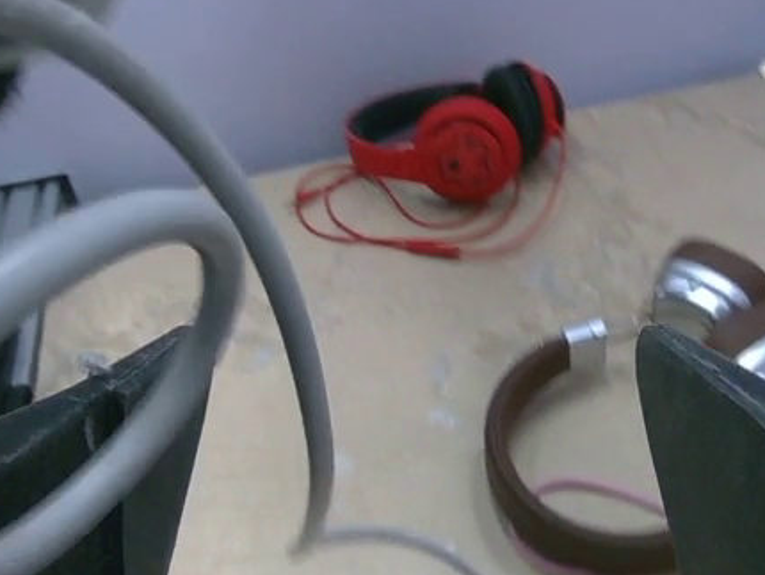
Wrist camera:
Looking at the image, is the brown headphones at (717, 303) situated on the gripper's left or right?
Right
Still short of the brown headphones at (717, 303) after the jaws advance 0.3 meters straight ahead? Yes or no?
No
